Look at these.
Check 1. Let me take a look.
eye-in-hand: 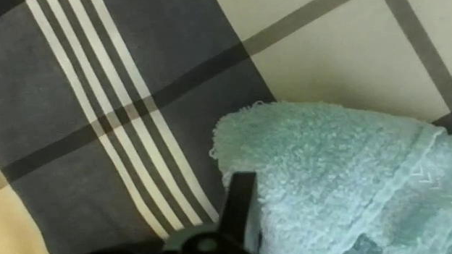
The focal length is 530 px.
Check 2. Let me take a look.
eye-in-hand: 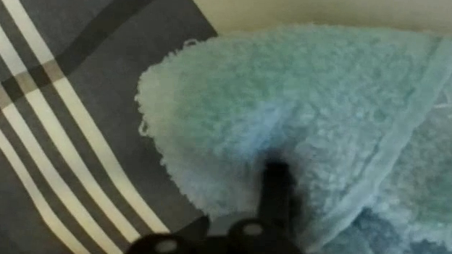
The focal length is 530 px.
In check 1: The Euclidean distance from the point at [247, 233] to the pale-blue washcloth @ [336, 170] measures 11 centimetres.
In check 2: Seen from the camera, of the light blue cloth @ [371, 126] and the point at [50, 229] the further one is the point at [50, 229].
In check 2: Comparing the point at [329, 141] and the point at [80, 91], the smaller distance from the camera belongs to the point at [329, 141].
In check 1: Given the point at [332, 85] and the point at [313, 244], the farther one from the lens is the point at [332, 85].
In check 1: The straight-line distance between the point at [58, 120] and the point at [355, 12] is 17 centimetres.
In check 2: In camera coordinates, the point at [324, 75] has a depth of 15 centimetres.
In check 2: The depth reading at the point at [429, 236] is 14 centimetres.
